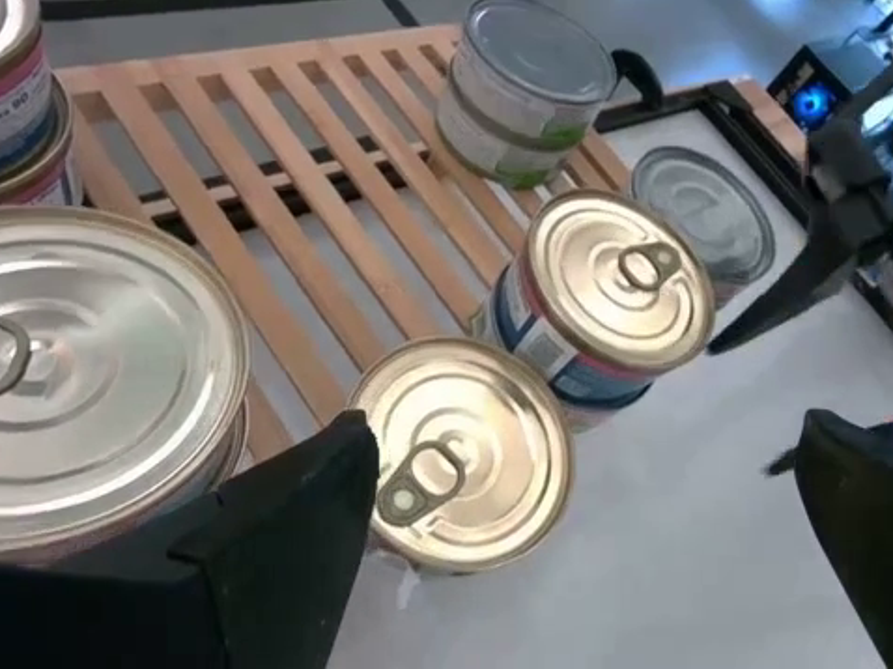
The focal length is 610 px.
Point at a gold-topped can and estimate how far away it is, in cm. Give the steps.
Pixel: (464, 413)
Edges: (444, 338), (487, 569)
Size in the image = sqrt((487 - 444)^2 + (569 - 338)^2) = 235 px
Real size: about 8.5 cm
Depth = focal length * real size / size in the image = 610 * 8.5 / 235 = 22.1 cm
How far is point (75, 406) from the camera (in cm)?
13.7
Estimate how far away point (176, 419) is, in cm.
14.5
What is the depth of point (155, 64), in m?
0.294
